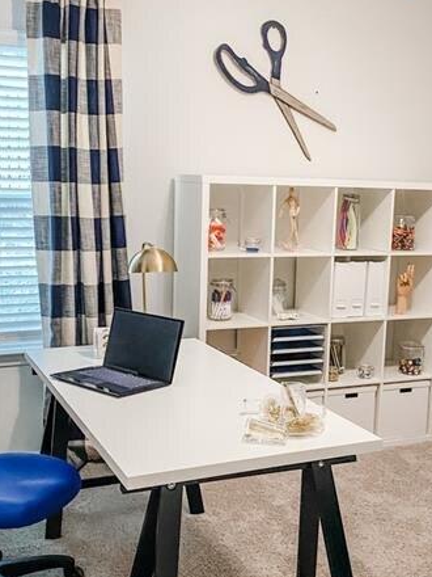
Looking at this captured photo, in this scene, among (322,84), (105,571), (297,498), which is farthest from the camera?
(322,84)

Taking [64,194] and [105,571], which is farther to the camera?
[64,194]

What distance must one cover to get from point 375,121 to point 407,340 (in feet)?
4.15

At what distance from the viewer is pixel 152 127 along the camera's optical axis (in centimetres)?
380

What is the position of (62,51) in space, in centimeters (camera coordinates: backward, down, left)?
(-338, -102, 66)

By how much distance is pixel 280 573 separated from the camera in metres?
2.74

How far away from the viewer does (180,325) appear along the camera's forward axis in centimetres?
265

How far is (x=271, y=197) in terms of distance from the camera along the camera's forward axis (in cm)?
376

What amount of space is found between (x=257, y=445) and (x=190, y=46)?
2.44m

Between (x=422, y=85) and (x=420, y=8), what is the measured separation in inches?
16.6

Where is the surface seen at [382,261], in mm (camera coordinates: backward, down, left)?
(-4053, -143, -893)

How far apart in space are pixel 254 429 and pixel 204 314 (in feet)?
5.27

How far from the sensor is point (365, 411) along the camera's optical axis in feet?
13.4

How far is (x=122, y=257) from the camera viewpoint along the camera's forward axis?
3.62 m

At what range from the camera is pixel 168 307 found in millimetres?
3947

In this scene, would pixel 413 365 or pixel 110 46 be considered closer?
pixel 110 46

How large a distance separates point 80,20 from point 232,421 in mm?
2041

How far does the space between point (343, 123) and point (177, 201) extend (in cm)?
106

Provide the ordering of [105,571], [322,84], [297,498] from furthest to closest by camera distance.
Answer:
[322,84]
[297,498]
[105,571]

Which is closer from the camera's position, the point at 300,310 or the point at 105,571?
the point at 105,571

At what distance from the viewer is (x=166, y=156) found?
3847 millimetres

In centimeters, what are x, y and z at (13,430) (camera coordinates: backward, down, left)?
(-371, 68, 96)

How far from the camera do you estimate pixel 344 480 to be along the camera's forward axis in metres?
3.63
